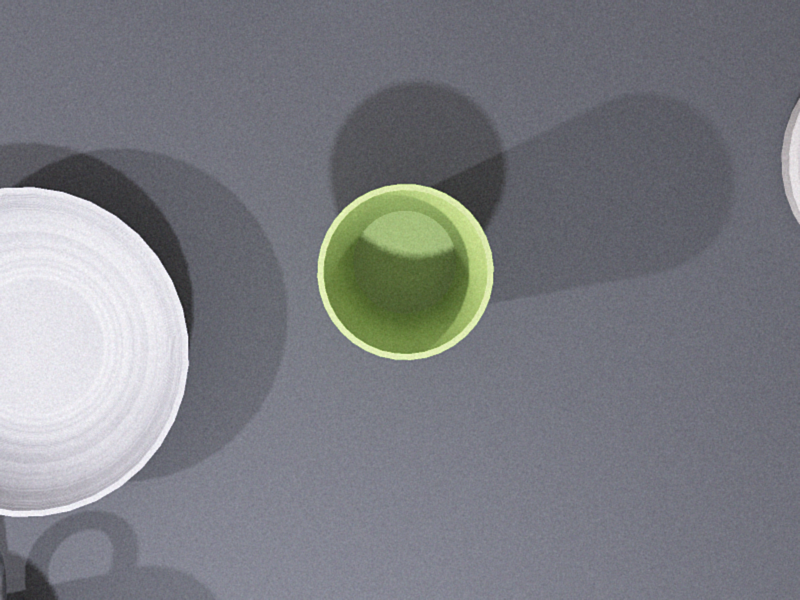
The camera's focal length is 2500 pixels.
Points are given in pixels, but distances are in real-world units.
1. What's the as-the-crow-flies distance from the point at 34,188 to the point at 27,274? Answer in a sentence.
It comes to 7cm.
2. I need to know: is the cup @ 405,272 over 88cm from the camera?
Yes
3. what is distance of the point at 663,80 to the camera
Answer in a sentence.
The depth is 139cm.
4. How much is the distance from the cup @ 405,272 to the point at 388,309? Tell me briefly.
Around 2cm.
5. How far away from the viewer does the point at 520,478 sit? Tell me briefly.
Depth: 141cm.
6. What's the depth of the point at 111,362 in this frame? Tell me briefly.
140cm from the camera.
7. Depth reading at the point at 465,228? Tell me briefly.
About 132cm from the camera.
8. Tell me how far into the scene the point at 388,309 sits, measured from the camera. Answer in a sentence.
It's 140cm away.
